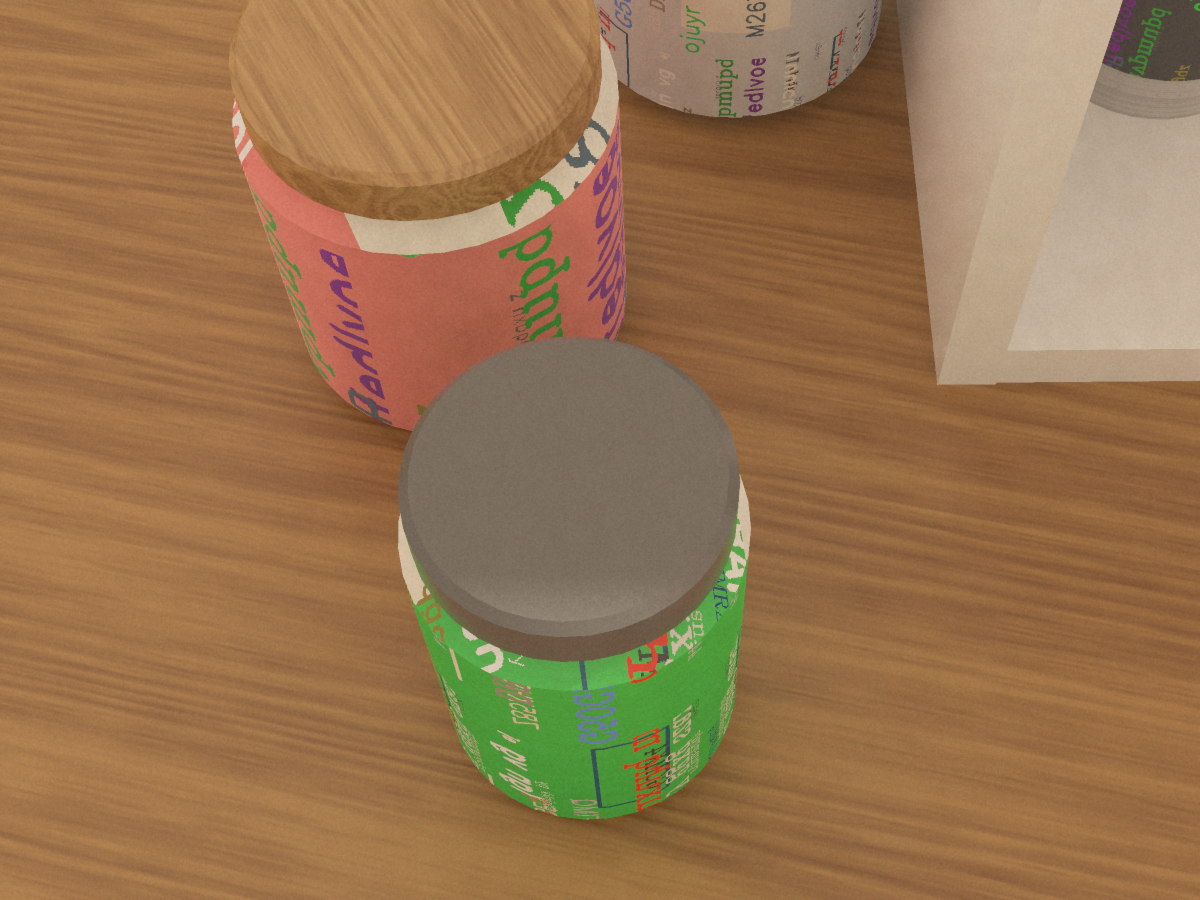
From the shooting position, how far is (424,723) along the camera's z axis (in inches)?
14.67

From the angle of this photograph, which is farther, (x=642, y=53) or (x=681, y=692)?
(x=642, y=53)

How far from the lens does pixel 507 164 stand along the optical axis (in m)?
0.33

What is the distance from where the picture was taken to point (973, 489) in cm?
39.7

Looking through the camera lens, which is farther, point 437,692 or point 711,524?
point 437,692

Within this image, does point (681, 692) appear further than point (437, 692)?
No

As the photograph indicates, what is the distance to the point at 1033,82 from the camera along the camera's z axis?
316 millimetres

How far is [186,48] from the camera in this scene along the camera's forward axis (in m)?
0.48

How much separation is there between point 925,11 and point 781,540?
14.9cm

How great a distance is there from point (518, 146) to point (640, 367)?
0.06 meters

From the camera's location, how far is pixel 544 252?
0.35 m

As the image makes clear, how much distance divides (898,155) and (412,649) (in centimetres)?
19.5

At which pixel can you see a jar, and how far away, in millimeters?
(432, 182), 324 millimeters

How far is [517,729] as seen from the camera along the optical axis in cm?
31.0

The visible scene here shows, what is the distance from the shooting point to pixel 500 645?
0.28 meters

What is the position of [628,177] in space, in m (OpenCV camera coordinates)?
(0.008, -0.076, 0.450)

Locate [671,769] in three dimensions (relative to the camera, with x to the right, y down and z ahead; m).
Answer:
(0.015, 0.068, 0.341)

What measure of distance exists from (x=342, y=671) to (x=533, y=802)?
0.06 meters
